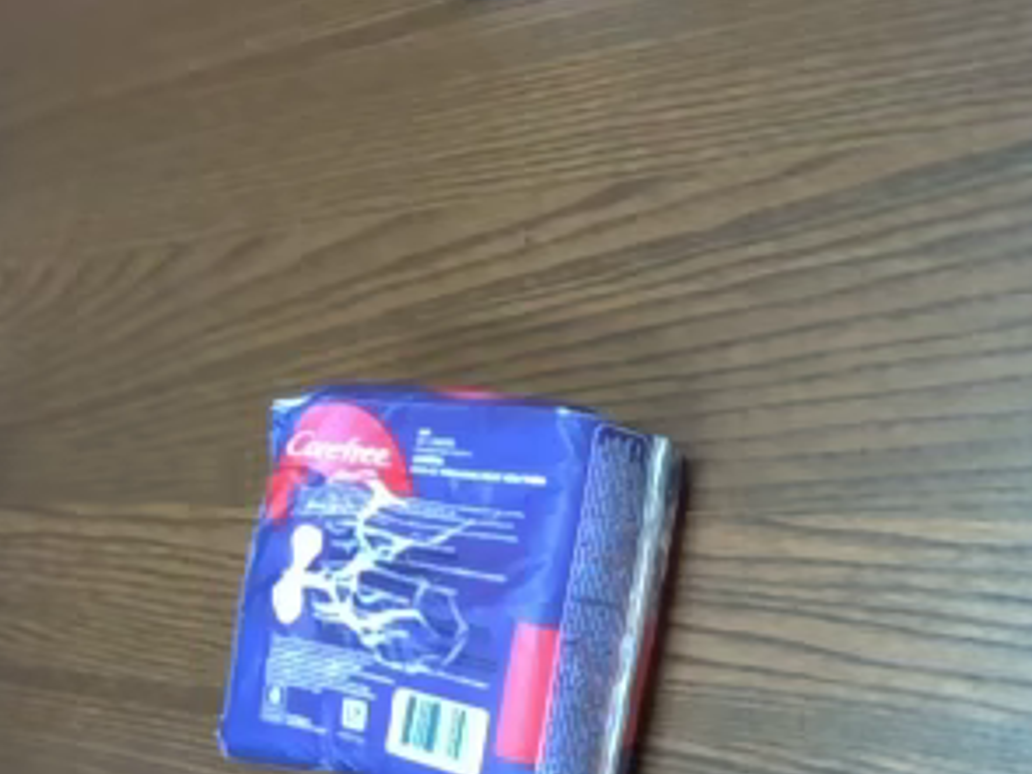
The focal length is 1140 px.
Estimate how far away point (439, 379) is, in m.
0.425
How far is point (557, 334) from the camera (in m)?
0.404
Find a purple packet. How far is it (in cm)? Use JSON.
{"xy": [470, 509], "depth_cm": 33.2}
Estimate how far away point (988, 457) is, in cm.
32.3
